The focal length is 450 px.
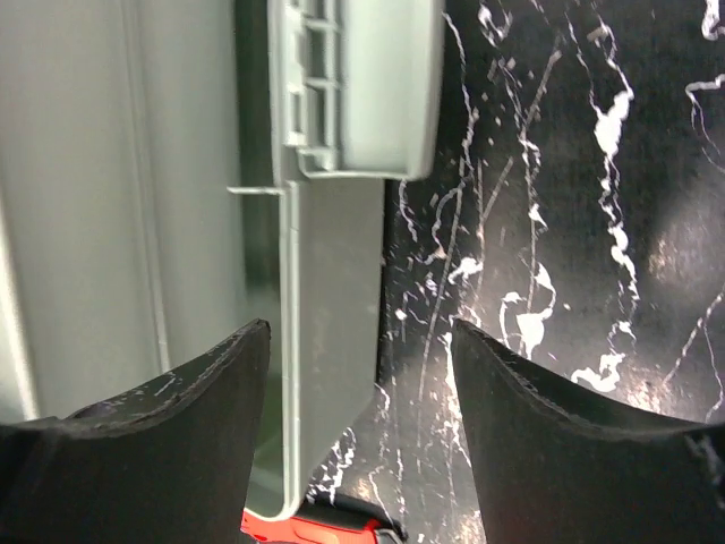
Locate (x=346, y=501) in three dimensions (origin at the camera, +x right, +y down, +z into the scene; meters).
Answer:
(-0.016, 0.176, 0.345)

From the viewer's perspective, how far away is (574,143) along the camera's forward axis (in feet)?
0.71

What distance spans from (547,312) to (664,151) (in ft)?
0.31

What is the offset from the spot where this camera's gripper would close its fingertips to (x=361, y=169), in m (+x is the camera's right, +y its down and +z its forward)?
(0.000, -0.060, 0.019)

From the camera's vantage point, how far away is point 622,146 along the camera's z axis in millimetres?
206

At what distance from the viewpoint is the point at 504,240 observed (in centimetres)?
24.3

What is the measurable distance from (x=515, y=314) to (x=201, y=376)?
19.3 cm

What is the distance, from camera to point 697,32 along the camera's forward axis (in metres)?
0.18

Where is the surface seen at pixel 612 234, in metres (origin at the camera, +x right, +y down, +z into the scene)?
(0.120, -0.021, 0.216)

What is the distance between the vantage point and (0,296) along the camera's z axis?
0.13 metres

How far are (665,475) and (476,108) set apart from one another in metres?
0.22

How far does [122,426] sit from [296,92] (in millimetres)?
135

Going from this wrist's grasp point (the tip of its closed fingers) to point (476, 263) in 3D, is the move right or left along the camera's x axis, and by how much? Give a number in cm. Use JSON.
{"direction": "right", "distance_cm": 6.4}

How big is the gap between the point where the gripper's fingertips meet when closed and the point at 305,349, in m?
0.06

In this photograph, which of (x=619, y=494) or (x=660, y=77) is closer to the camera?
(x=619, y=494)

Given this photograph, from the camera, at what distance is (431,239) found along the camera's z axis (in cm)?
26.5

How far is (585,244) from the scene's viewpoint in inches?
8.77

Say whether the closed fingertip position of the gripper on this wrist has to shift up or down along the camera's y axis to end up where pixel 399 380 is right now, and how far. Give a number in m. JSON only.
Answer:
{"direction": "down", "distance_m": 0.050}

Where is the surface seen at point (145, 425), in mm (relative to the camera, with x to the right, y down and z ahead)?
(-34, 23, 67)

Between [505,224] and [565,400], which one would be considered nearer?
[565,400]

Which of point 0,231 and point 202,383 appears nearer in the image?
point 202,383

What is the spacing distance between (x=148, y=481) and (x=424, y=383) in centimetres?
23.4

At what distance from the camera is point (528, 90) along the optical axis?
0.22 m

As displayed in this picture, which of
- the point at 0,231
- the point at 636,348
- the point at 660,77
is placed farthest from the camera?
the point at 636,348

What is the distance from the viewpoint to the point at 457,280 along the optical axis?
0.859 ft

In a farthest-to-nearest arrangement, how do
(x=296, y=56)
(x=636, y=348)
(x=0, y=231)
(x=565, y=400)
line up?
(x=636, y=348), (x=296, y=56), (x=0, y=231), (x=565, y=400)

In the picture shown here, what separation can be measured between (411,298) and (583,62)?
0.15 m
